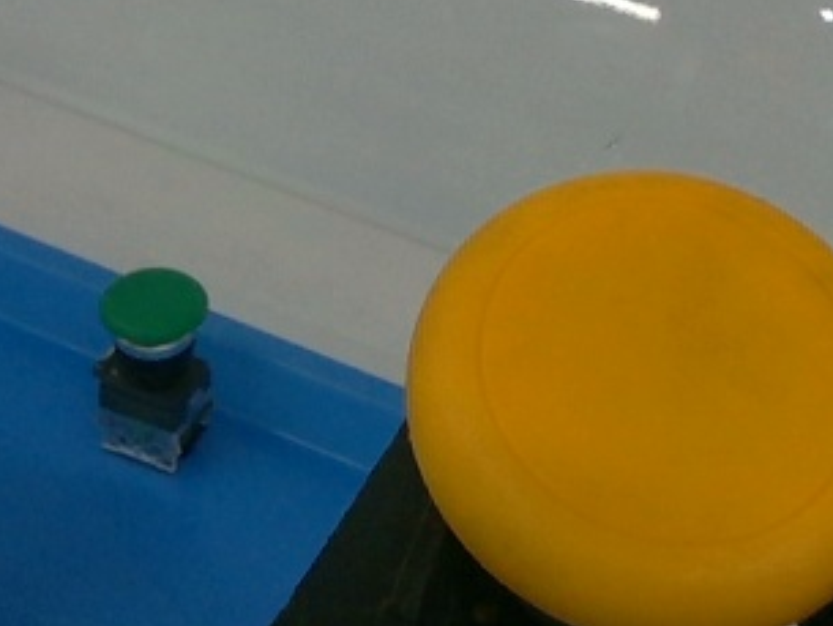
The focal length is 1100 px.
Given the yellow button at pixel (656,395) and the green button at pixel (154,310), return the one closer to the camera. the yellow button
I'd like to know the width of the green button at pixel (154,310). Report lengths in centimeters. 3.5 centimeters
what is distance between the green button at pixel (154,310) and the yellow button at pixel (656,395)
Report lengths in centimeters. 34.9 centimeters
